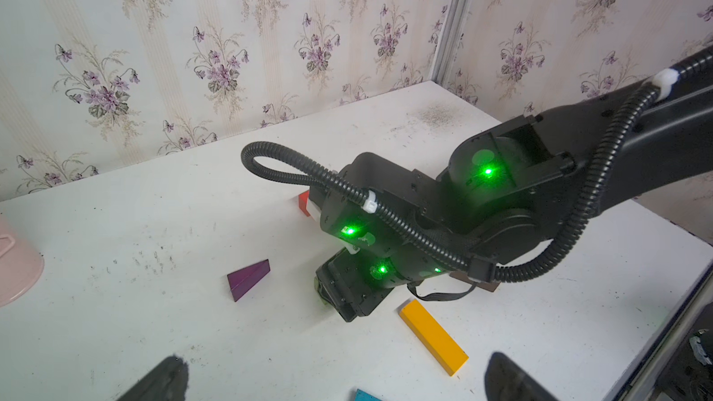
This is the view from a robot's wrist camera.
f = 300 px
1. How far does the purple triangular wedge at x=243, y=278 sit from the gripper fingertips?
about 13.5 inches
